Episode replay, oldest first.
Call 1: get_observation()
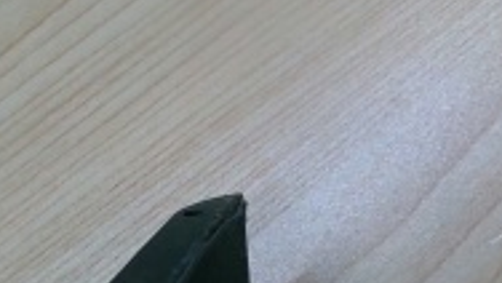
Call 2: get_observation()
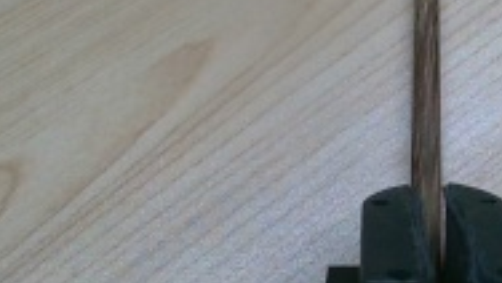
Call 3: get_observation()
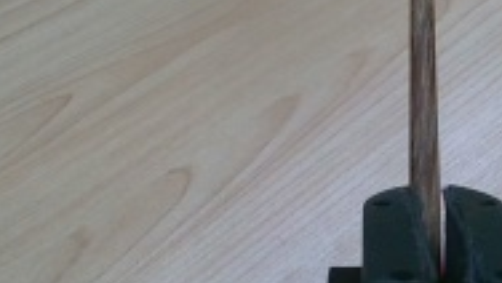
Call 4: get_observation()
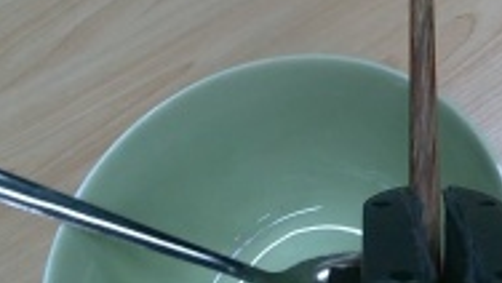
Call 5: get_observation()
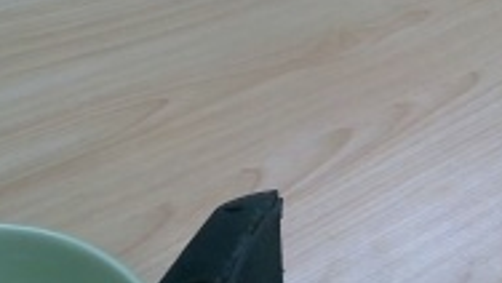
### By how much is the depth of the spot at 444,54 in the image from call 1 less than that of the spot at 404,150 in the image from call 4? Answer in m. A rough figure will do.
0.04m

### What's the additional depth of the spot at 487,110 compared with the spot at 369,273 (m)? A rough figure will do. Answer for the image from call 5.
0.06m

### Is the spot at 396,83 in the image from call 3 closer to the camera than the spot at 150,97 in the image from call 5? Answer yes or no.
yes

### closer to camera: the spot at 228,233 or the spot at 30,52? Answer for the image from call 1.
the spot at 228,233

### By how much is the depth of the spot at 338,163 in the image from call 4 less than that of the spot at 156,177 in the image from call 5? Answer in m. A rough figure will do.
0.08m

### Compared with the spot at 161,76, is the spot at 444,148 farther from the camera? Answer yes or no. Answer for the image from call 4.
no

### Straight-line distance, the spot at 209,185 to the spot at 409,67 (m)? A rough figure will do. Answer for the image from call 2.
0.05m

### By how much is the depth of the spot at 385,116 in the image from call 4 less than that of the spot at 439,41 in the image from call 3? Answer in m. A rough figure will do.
0.07m

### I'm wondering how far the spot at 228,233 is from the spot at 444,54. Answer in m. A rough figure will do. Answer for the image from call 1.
0.07m

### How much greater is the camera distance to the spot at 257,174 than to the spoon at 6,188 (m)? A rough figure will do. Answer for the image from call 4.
0.03m

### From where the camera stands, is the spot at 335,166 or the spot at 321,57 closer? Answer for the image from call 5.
the spot at 335,166

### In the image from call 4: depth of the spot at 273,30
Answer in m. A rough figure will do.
0.28m

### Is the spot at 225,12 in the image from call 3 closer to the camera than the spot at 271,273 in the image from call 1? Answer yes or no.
no

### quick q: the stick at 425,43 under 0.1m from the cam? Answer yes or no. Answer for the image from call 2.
no

